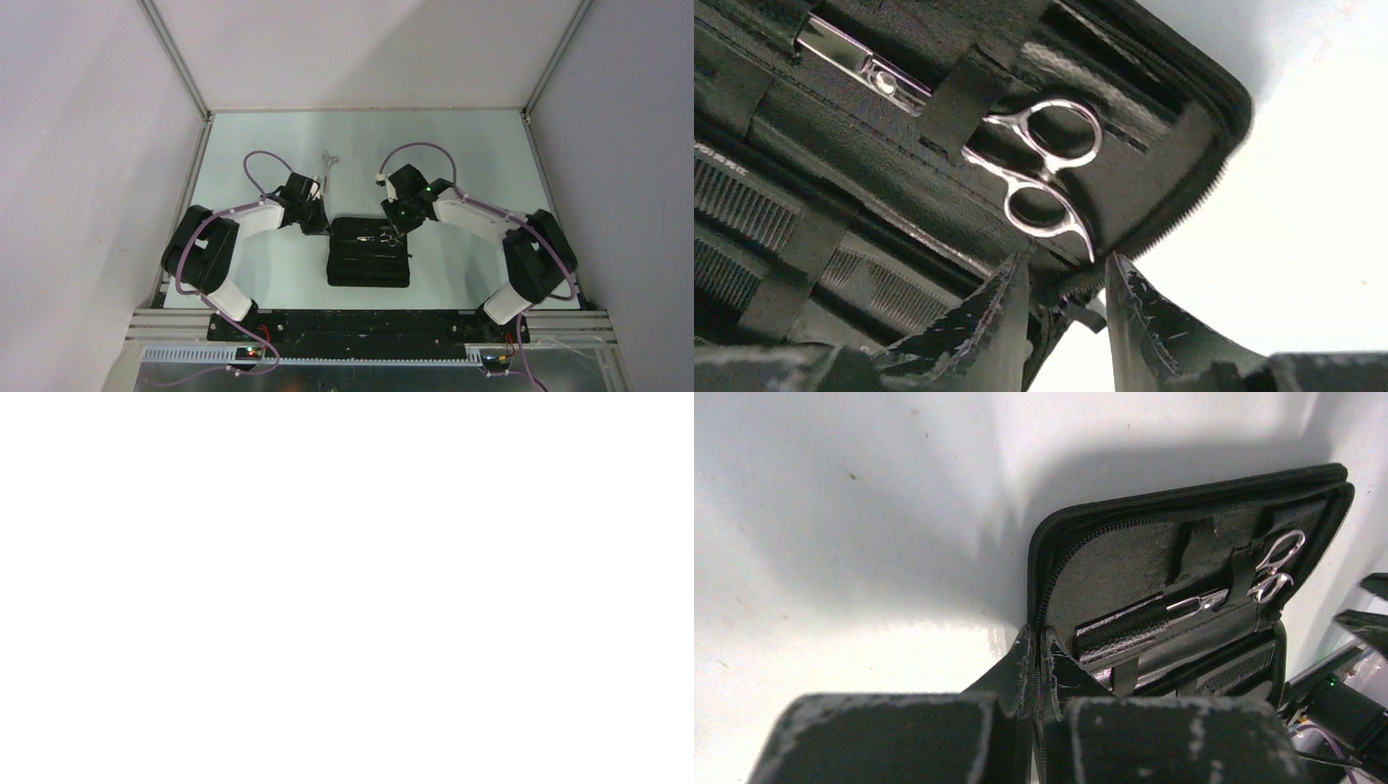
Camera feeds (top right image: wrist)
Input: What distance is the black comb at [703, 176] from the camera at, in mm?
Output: Approximately 219 mm.
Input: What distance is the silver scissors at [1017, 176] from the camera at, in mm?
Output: Approximately 186 mm.
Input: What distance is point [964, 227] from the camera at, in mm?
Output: Approximately 206 mm.
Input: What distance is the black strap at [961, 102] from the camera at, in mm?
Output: Approximately 176 mm.
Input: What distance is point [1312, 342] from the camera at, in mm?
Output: Approximately 203 mm.
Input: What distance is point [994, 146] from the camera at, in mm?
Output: Approximately 181 mm.
